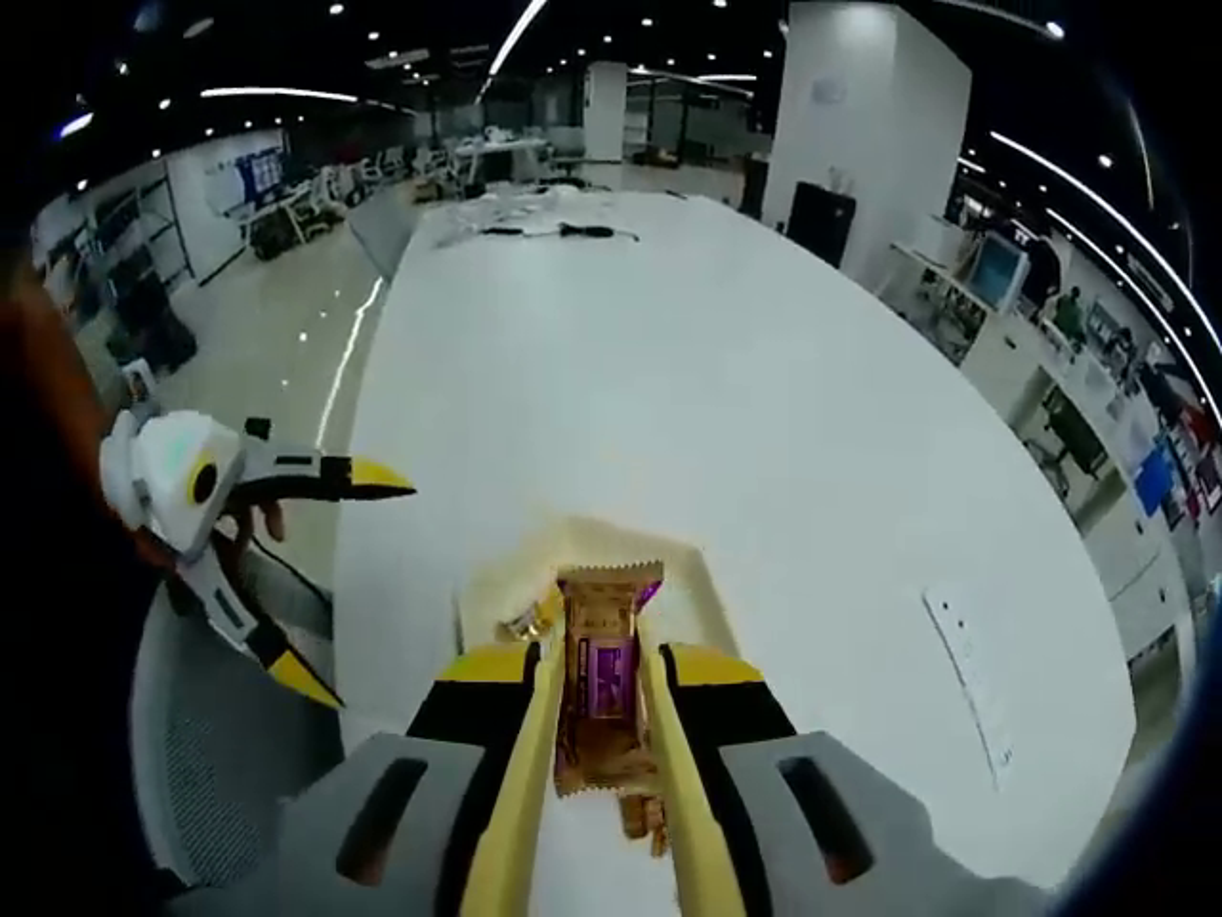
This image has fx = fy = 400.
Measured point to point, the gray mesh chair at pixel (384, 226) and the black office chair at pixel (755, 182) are 119.0 in apart.
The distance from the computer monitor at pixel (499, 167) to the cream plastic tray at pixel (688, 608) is 219.6 in.
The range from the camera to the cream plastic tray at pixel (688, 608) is 12.4 in.
